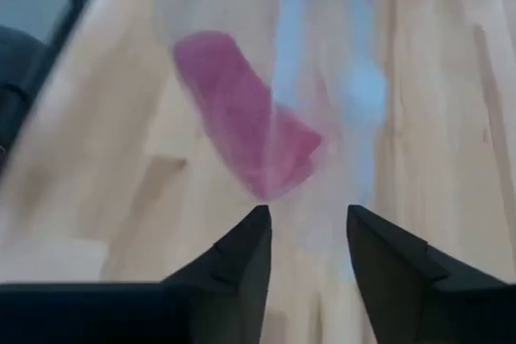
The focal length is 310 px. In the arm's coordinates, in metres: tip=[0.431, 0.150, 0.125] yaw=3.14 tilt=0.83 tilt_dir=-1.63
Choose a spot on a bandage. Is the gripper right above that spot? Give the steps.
Bandage: at (248, 114)
Going straight down, the gripper lands at: (284, 276)
Error right in the picture ≈ -0.030 m
Error up in the picture ≈ 0.135 m
Picture right, in the arm's axes = (cos(yaw), sin(yaw)) = (cos(3.14), sin(3.14)) = (-1.000, 0.002)
Picture up, in the arm's axes = (-sin(yaw), cos(yaw)) = (-0.002, -1.000)
Move = error right · picture right + error up · picture up = -0.030 · (-1.000, 0.002) + 0.135 · (-0.002, -1.000) = (0.030, -0.135) m
Goal = tip + move = (0.431, 0.150) + (0.030, -0.135) = (0.461, 0.015) m
Distance to move = √(0.030² + (-0.135)²) = 0.138 m
Lined up (within 0.02 m)? 0.138 ≥ 0.02, so no
